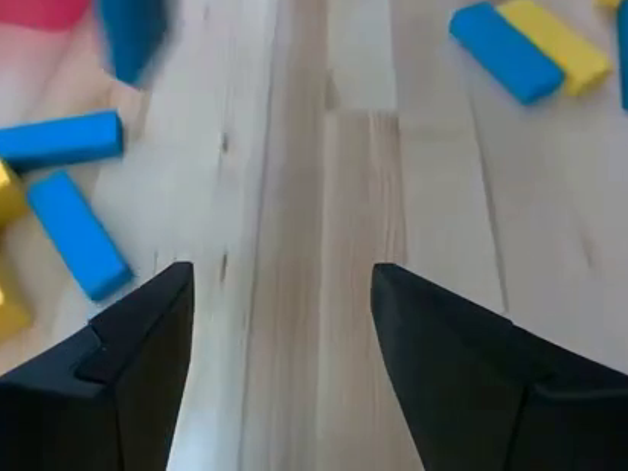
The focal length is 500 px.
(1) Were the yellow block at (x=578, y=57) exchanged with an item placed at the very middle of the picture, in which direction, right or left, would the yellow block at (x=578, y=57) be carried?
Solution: Left.
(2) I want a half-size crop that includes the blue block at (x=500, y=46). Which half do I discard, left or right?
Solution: Left.
